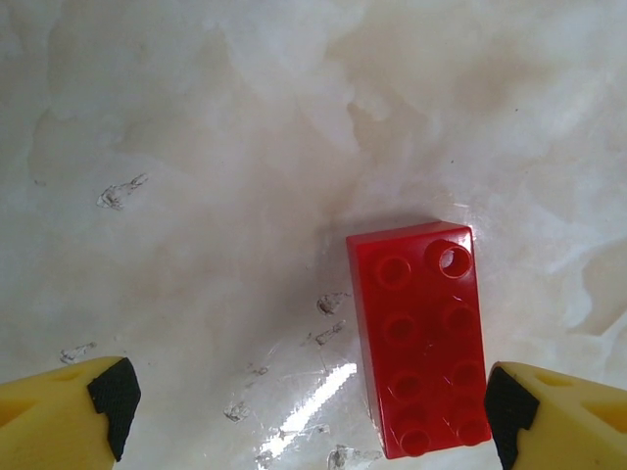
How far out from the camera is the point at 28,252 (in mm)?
115

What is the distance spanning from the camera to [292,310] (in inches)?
4.79

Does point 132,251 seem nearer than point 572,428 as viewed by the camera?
No

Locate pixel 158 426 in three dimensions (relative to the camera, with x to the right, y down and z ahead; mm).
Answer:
(-48, 61, 124)

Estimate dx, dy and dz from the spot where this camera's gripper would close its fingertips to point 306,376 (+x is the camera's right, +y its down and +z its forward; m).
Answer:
(-0.001, 0.010, 0.031)

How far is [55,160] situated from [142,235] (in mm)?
33

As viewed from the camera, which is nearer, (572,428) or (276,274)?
(572,428)

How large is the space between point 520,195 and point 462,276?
4.0 cm

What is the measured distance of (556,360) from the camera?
5.08 inches

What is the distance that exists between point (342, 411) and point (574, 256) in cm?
9.2

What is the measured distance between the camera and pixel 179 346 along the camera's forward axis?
0.397ft

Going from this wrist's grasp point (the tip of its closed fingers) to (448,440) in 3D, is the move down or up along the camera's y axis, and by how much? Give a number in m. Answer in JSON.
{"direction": "down", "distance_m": 0.024}

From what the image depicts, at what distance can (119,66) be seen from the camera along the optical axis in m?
0.110

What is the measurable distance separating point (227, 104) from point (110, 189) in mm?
43

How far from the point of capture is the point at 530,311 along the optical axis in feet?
0.414

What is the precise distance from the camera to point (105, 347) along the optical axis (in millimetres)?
120

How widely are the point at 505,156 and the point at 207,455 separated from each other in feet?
0.446

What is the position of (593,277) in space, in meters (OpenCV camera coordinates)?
(0.095, 0.013, 0.126)

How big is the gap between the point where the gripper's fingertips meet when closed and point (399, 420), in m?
0.034

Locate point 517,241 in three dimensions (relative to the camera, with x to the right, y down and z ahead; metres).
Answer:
(0.068, 0.001, 0.123)

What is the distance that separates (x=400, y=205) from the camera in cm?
11.9

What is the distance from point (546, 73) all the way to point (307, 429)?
0.136 m

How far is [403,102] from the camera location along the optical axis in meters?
0.116

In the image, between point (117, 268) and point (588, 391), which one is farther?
point (117, 268)

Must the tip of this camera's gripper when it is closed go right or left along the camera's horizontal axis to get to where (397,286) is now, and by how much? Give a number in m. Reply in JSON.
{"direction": "right", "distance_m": 0.023}
